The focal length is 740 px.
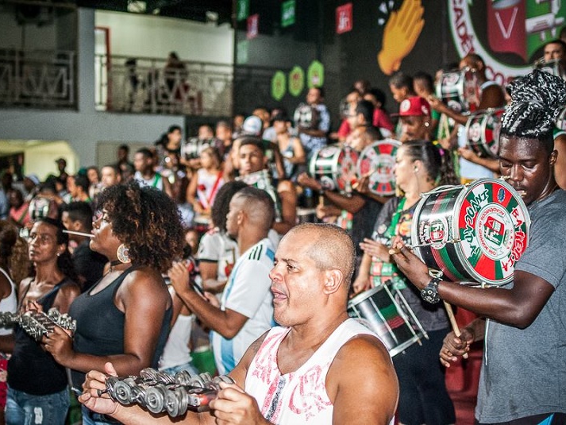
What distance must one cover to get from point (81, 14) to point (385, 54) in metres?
9.21

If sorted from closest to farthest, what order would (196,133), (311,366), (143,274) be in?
(311,366)
(143,274)
(196,133)

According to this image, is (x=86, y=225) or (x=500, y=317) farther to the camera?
(x=86, y=225)

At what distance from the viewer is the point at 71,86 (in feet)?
55.5

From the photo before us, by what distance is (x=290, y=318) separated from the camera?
2466 mm

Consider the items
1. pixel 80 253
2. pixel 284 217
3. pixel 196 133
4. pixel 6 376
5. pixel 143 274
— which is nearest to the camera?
pixel 143 274

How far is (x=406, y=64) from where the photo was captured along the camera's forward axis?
1022 centimetres

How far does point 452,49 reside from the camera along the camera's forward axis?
30.6 feet

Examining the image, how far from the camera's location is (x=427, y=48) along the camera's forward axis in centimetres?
978

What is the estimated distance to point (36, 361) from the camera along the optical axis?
405cm

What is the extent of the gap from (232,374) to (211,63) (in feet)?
53.8

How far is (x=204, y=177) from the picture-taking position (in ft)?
30.5

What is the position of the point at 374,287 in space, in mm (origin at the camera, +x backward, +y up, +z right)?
(-4561, -456, 558)

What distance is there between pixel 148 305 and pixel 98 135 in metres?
14.0

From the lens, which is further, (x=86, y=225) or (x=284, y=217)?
(x=284, y=217)

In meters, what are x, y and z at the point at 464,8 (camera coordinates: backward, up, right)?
(-9.09, 2.48, 2.21)

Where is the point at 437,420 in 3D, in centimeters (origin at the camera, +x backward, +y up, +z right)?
(-454, -126, 94)

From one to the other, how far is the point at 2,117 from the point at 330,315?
1516 cm

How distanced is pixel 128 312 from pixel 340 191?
12.4 ft

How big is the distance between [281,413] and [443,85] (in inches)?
210

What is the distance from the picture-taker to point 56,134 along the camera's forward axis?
1649cm

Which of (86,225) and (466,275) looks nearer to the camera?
(466,275)

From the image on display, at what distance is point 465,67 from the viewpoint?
23.5ft
